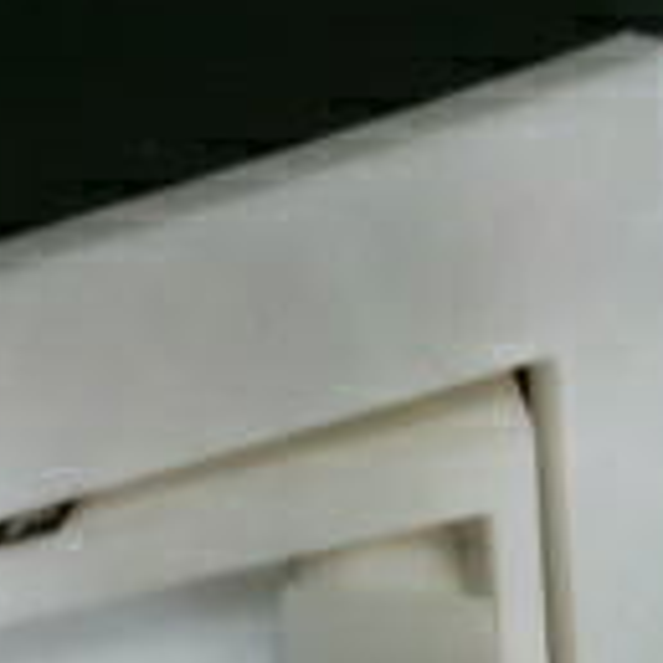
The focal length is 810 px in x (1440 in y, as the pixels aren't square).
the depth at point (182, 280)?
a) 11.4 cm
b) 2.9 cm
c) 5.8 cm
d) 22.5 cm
a
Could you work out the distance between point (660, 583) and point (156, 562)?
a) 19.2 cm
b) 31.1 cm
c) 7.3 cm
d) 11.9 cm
c
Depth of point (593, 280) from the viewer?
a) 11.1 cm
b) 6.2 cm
a
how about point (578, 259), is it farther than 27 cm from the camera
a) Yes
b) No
b
